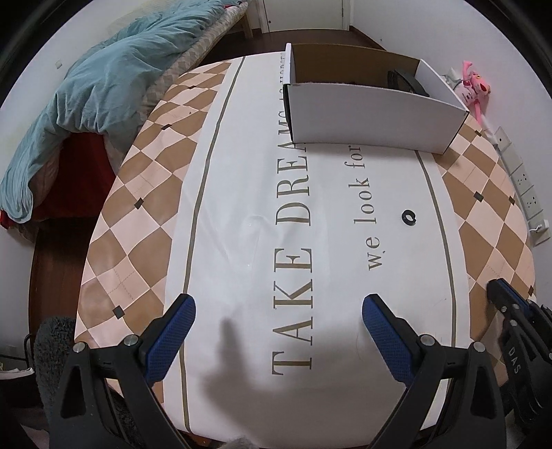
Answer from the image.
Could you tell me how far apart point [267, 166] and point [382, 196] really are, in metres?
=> approximately 0.108 meters
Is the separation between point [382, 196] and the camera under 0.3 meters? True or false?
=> true
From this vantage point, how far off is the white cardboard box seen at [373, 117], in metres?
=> approximately 0.153 meters
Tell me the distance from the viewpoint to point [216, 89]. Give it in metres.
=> approximately 0.263 meters
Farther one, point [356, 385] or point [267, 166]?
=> point [267, 166]
